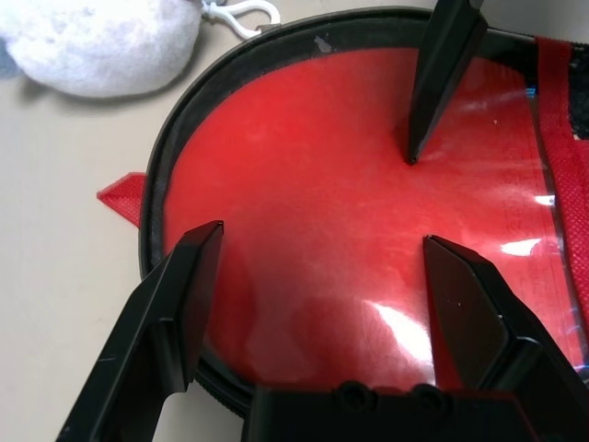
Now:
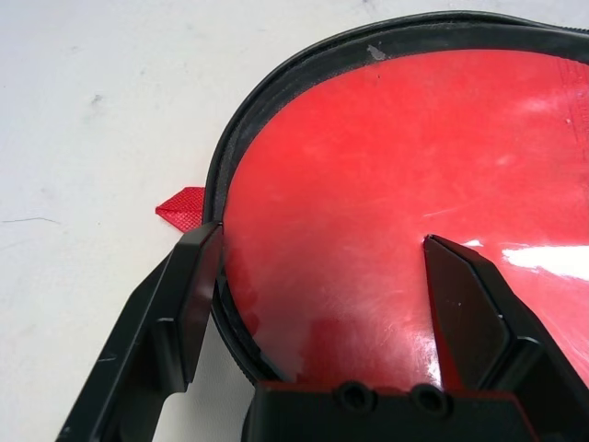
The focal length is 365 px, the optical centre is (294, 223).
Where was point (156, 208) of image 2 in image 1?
[98, 193]
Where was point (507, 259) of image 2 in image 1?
hidden
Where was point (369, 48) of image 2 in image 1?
[316, 39]
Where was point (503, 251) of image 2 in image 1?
hidden
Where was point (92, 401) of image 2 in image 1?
on the gripper
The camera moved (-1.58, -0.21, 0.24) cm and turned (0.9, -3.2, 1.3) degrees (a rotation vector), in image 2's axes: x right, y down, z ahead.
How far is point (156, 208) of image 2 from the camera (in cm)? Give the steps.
Same point in image 1: (98, 193)
Lens distortion: small
Without the rotation = (98, 193) rotated by (-0.9, 3.2, -1.3) degrees = (123, 204)
Disparity in x = 123 - 156 = -33 px
Pixels from centre = 123 - 294 = -171 px
Depth = (focal length * move right - pixels from centre * move ahead) / disparity = (365 * (-1.58) - (-171) * 0.24) / (-33) = (-576.7 - (-41.04)) / (-33) = -535.66 / (-33) = 16.2 cm
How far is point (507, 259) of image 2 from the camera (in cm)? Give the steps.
Same point in image 1: hidden, so can't triangulate
Depth by eye ~ 12.4 cm
